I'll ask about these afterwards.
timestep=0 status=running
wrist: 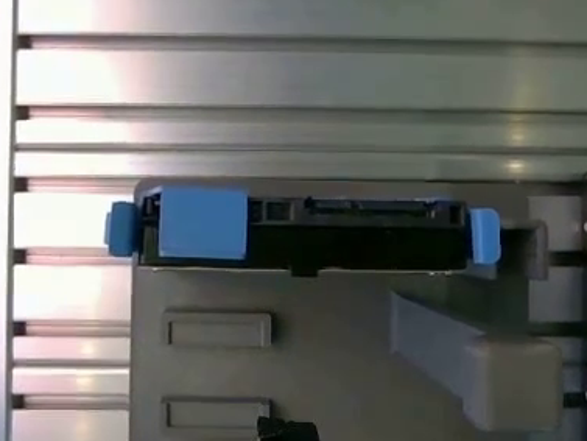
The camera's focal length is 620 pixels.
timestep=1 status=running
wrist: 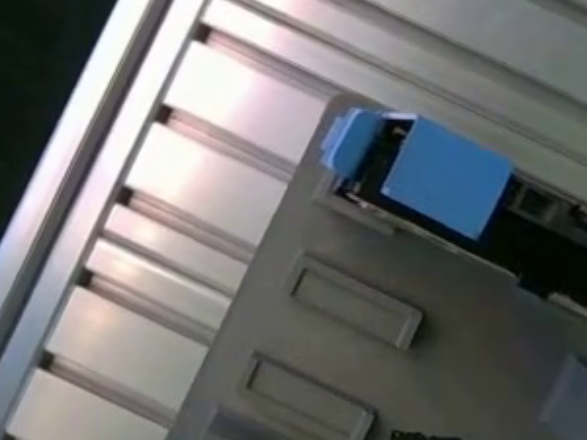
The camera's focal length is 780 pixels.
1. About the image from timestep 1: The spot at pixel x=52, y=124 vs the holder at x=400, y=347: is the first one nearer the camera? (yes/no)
no
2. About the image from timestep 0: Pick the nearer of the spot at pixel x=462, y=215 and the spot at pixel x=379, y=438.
the spot at pixel x=462, y=215
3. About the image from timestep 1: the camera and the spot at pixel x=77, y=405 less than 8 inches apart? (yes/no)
no
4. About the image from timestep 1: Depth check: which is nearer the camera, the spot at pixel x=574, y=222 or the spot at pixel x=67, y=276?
the spot at pixel x=574, y=222
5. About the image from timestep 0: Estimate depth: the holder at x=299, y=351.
13.1 inches
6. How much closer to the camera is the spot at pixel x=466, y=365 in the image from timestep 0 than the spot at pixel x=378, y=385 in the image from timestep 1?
4.6 inches
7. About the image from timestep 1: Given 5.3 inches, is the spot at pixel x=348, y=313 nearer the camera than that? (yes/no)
no
